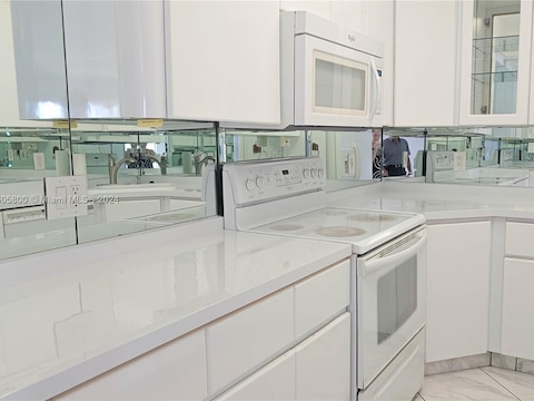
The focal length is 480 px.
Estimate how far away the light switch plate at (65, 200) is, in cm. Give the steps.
Edges: (65, 175), (65, 218)
True span ≈ 11.7 cm
Apparent span = 218 - 175 = 43 px
Depth = focal length * true span / apparent span = 480 * 11.7 / 43 = 130.6 cm
